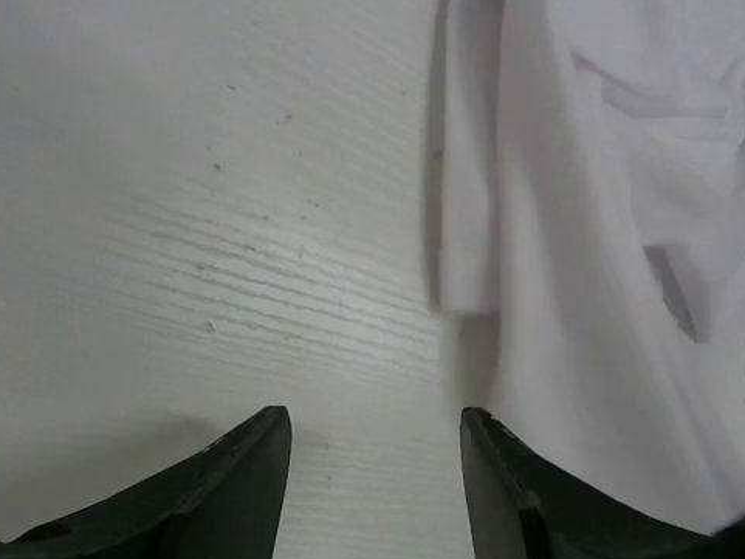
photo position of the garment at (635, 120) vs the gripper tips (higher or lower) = higher
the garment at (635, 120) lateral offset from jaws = 5 in to the right
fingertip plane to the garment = 7 in
